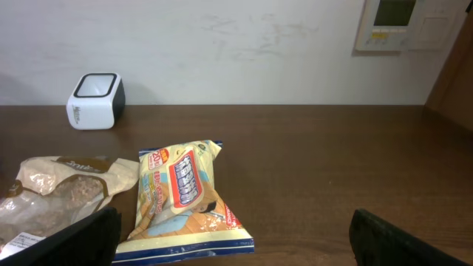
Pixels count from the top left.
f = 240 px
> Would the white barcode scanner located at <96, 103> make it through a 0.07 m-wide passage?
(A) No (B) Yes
A
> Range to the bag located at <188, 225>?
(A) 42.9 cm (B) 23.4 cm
B
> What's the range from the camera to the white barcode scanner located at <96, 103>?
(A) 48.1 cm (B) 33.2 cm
A
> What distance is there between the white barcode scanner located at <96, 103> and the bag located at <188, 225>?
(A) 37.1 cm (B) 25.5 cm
A
